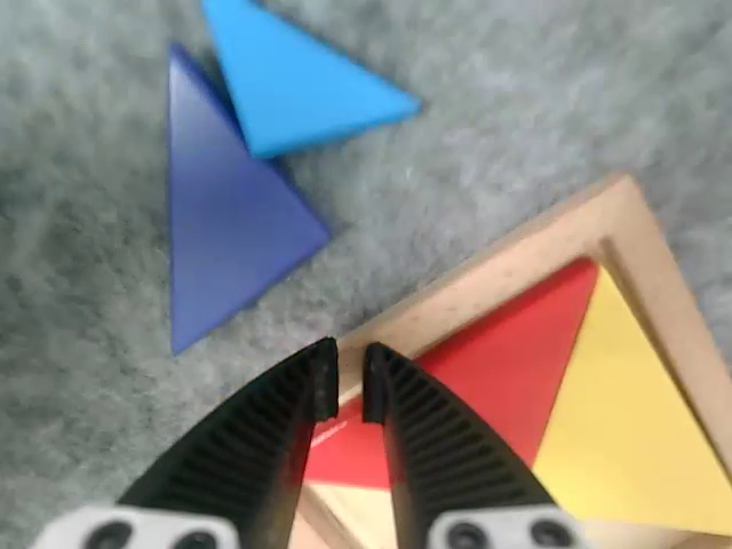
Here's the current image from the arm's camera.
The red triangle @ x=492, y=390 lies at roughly 13cm from the camera.
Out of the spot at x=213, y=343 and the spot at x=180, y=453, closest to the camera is the spot at x=180, y=453.
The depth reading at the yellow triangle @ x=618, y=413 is 14cm.
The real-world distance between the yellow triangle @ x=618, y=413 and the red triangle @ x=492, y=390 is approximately 3cm.
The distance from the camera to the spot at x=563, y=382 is 13cm.
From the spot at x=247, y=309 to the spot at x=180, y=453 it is 6cm.
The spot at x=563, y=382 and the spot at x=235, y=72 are 11cm apart.
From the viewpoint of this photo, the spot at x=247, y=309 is 14cm away.
